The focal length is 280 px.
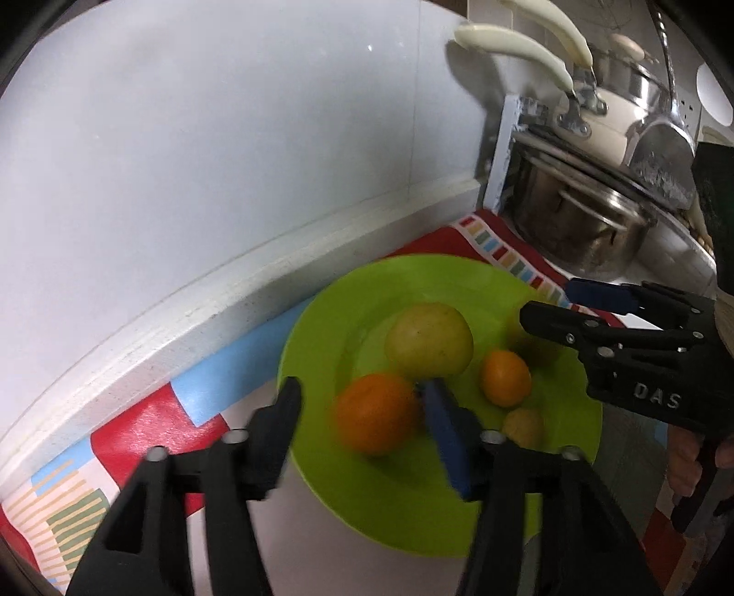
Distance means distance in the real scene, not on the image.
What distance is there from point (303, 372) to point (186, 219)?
4.43 inches

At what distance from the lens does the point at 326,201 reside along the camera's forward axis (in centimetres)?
19.3

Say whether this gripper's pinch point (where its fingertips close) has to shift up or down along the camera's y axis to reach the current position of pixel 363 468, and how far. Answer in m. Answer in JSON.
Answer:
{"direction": "down", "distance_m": 0.046}

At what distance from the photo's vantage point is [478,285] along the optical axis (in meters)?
0.218

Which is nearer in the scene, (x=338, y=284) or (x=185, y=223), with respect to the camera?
(x=185, y=223)

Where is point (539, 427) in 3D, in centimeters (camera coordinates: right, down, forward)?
(9.8, 6.5, 12.6)

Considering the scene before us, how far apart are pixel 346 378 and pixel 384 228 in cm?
12.8

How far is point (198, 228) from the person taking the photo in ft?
0.449

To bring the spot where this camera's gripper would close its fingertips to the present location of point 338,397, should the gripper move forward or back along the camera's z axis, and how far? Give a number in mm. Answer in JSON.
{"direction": "forward", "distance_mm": 28}

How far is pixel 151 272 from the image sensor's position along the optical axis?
128 mm

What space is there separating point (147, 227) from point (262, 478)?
13.4 cm

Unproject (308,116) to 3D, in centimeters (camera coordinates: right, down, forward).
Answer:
(-3.3, -11.8, 14.0)

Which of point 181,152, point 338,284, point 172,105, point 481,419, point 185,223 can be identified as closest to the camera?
point 172,105

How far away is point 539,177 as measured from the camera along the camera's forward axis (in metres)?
0.232

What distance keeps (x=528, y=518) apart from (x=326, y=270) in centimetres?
21.1

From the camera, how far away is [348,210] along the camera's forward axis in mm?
212

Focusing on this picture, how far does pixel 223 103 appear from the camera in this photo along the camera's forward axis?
101mm

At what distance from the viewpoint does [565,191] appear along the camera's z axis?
0.686ft

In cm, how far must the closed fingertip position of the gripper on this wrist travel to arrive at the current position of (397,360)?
2.9

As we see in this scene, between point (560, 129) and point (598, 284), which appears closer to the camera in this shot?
point (598, 284)

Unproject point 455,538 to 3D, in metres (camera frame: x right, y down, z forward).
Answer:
(0.044, 0.110, 0.098)

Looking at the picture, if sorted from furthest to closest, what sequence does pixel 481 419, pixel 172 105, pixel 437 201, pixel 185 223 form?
1. pixel 437 201
2. pixel 481 419
3. pixel 185 223
4. pixel 172 105

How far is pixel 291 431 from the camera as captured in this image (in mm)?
90

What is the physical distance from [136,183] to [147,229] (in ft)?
0.090

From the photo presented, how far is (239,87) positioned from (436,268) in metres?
0.195

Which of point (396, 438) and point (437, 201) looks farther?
point (437, 201)

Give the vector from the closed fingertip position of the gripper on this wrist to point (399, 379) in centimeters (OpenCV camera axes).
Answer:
(1.9, 0.1, 1.2)
